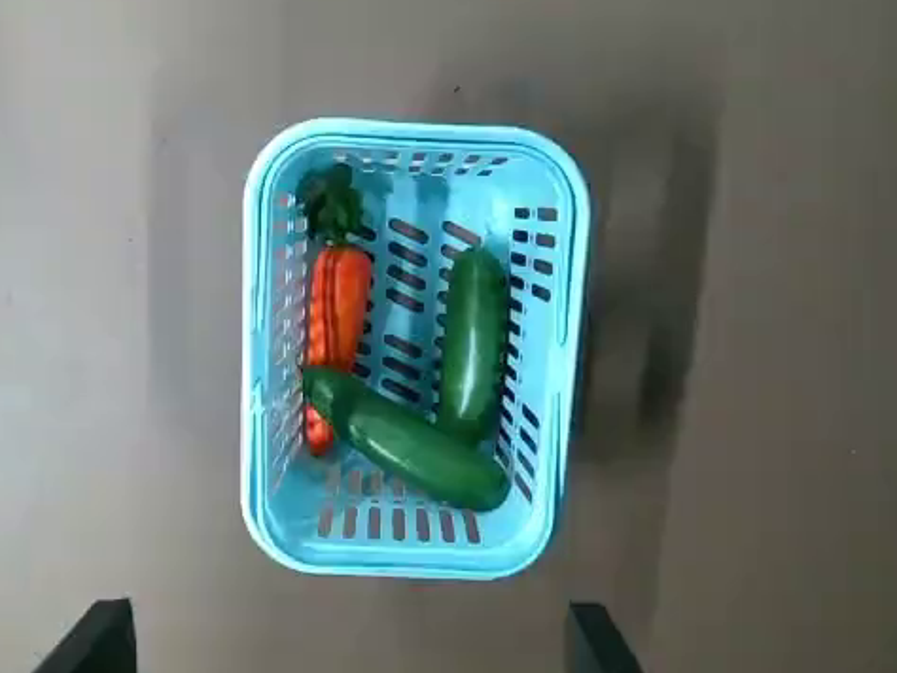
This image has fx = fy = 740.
Operator: is the carrot located at (335,305) on the gripper's right side
Options: Yes | No
Robot: No
Operator: How should the TCP move, along its own three axes, to reach the shopping basket located at (415,350)?
Options: 2.2 centimetres to the left, 0.7 centimetres up, 43.2 centimetres forward | 2.2 centimetres to the right, 0.7 centimetres up, 43.2 centimetres forward
Robot: 2.2 centimetres to the right, 0.7 centimetres up, 43.2 centimetres forward
Operator: By how much should the gripper move forward to bring its tips level with the carrot located at (335,305)?
Options: 57.2 centimetres | 84.1 centimetres | 26.5 centimetres | 39.0 centimetres
Robot: 39.0 centimetres
